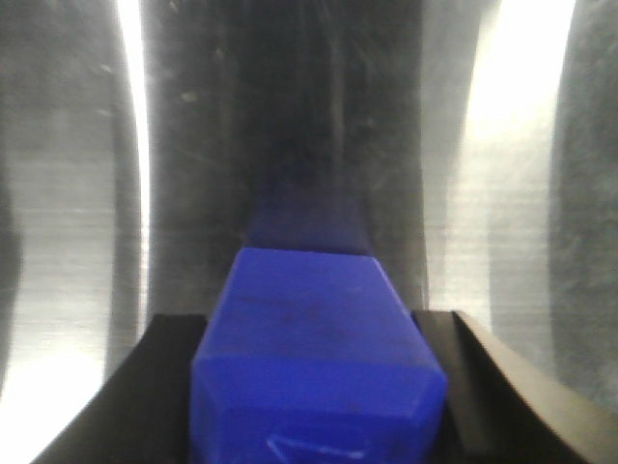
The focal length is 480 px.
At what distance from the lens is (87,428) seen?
68mm

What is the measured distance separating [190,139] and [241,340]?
0.297 ft

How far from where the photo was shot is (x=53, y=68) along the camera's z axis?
0.14 meters

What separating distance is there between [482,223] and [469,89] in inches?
1.70

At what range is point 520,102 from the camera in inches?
5.90

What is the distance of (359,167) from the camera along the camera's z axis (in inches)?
5.99

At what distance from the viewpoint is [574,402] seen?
74mm

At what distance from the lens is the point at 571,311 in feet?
0.54

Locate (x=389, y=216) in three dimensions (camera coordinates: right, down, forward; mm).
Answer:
(26, 0, 155)

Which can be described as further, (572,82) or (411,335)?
(572,82)

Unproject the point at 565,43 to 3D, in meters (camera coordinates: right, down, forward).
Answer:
(0.078, -0.053, 0.147)

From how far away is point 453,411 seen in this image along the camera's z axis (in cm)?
7.4

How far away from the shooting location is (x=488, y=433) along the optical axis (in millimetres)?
70

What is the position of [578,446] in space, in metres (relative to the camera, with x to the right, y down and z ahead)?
(0.034, 0.029, 0.061)

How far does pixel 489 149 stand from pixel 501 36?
0.03 metres

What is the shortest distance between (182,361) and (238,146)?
0.268 ft

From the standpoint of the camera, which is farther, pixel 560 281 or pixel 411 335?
pixel 560 281

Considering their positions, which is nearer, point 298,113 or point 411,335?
point 411,335

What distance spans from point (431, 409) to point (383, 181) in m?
0.09

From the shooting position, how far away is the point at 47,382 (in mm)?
162

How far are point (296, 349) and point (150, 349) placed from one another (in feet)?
0.10
